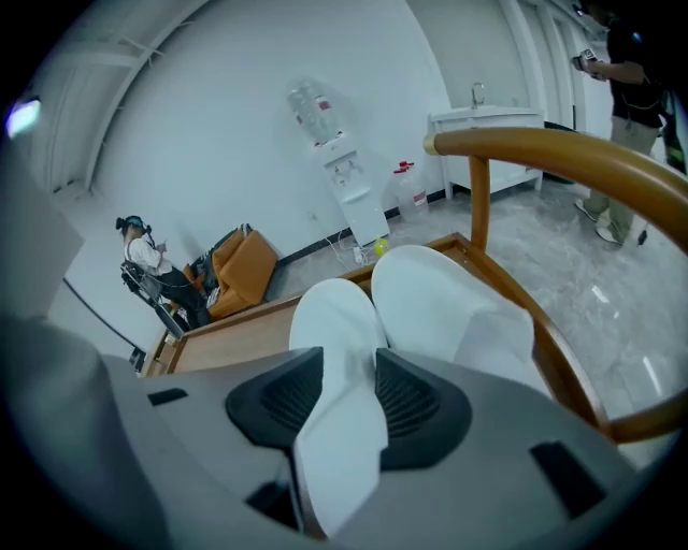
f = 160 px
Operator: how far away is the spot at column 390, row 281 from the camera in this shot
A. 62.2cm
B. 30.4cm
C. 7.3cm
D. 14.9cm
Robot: D. 14.9cm
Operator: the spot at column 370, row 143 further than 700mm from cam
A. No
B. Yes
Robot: B. Yes
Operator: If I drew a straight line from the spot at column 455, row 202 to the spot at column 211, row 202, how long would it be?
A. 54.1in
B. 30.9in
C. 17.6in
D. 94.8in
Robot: D. 94.8in
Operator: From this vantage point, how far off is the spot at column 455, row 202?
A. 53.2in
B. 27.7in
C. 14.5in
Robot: A. 53.2in
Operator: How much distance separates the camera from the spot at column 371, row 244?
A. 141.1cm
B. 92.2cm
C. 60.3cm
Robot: A. 141.1cm
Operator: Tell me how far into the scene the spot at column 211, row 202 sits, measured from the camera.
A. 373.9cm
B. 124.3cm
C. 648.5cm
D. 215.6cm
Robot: B. 124.3cm
